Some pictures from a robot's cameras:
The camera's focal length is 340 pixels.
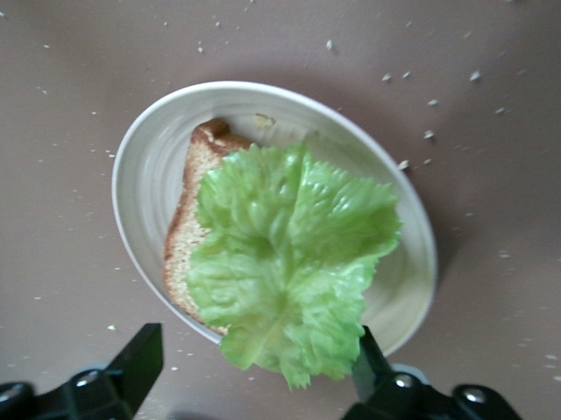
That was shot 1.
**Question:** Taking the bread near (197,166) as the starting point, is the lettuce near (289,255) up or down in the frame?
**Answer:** down

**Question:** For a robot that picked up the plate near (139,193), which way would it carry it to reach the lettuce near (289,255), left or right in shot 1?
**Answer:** right

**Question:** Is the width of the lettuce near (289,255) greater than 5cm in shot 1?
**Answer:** yes

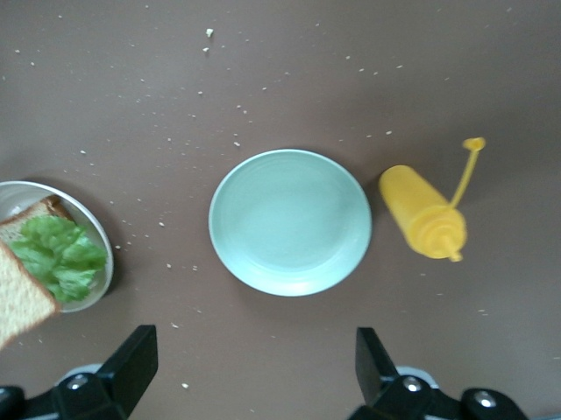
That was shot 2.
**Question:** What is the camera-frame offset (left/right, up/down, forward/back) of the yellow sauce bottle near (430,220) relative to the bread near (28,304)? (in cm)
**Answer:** right 37.0, up 8.4, back 5.5

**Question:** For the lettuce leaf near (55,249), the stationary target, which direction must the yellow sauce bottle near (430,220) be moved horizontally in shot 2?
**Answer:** left

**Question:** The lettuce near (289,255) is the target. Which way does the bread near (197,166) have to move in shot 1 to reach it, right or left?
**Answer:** right

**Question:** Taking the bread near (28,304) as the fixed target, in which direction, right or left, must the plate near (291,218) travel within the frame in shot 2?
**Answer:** left

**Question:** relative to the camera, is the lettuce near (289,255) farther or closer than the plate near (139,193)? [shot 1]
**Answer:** closer

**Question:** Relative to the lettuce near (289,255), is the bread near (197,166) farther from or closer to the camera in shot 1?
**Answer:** farther

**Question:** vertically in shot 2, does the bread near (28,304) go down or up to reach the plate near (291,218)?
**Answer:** up

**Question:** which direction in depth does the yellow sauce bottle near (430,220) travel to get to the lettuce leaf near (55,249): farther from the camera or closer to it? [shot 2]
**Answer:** farther

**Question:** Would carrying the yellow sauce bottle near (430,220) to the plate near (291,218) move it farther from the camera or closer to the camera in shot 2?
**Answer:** farther

